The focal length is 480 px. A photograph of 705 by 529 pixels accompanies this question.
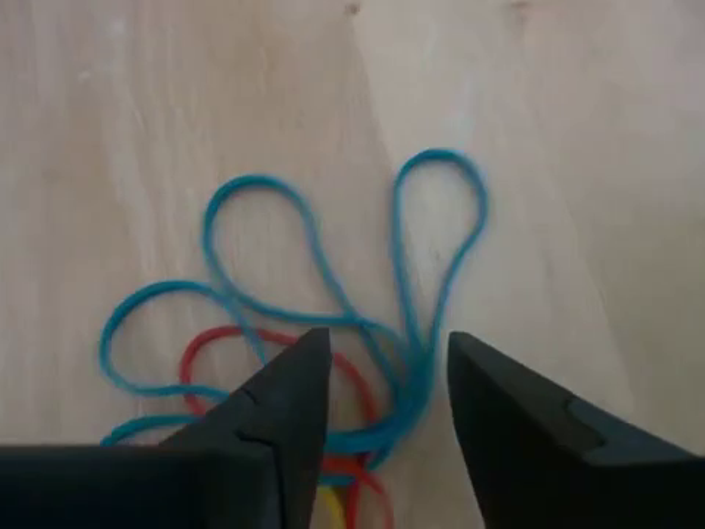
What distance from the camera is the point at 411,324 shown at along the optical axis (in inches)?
4.80

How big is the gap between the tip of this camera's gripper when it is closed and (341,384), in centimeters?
1.8

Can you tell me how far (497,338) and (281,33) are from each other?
0.354 feet

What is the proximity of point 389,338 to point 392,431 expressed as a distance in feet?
0.073

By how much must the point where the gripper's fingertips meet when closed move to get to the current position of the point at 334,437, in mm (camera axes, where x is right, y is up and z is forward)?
(-14, -22, 3)

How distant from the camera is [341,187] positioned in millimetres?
131

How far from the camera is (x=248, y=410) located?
0.067 metres

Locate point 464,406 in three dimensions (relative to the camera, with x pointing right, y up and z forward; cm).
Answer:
(2.2, -2.8, 9.4)

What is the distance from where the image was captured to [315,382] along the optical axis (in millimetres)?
82

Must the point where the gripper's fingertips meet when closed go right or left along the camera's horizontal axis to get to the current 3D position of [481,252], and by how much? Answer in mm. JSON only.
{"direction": "right", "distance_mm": 25}

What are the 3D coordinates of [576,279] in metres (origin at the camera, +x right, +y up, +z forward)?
(0.060, -0.004, 0.127)

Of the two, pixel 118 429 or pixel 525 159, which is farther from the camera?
pixel 525 159

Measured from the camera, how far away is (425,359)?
12.0 centimetres

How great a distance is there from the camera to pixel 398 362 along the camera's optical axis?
4.70 inches

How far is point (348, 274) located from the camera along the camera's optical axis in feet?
0.410

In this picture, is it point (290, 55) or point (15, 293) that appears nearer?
point (15, 293)

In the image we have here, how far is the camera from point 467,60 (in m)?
0.143

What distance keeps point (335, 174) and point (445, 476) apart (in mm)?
82

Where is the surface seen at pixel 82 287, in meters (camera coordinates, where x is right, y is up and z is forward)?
(-0.069, -0.006, 0.121)

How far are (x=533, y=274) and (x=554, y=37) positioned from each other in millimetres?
76

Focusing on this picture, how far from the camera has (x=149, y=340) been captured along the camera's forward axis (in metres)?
0.118

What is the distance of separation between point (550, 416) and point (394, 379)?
5.4 cm

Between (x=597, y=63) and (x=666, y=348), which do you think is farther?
(x=597, y=63)

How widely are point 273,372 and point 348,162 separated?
7.2 centimetres

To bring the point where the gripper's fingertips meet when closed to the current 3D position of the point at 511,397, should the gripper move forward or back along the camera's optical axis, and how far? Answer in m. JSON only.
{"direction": "back", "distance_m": 0.035}
